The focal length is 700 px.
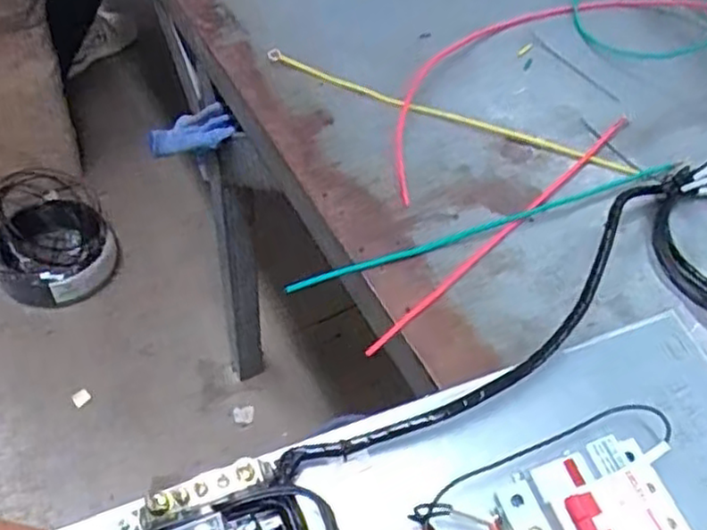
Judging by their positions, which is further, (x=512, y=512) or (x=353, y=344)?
(x=353, y=344)

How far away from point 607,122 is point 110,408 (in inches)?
32.59

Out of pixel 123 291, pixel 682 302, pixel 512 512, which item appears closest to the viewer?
pixel 512 512

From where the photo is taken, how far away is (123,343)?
1.13 metres

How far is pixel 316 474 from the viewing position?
0.40 m

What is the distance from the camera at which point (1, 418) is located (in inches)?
40.88

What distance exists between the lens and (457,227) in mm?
523

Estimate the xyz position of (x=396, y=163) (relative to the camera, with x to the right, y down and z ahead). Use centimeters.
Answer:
(3.4, -7.9, 54.5)

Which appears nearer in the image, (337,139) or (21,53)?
(337,139)

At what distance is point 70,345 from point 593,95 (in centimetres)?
87.5

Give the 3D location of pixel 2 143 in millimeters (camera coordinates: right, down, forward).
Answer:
(-595, -206, 1188)

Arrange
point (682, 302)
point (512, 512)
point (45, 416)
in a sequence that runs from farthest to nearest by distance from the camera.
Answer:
1. point (45, 416)
2. point (682, 302)
3. point (512, 512)

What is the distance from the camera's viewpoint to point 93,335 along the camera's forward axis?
1.13 metres

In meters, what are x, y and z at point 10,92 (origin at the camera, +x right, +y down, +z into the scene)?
(-0.547, -0.275, 1.118)

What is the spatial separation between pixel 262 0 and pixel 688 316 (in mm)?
459

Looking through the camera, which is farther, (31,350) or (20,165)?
(20,165)

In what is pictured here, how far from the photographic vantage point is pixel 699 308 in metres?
0.50

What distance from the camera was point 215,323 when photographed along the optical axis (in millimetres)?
1142

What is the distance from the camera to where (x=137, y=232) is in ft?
4.34

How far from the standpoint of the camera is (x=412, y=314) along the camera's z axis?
0.47 meters

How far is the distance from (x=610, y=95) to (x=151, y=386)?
0.79 meters

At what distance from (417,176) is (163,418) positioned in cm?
72.3
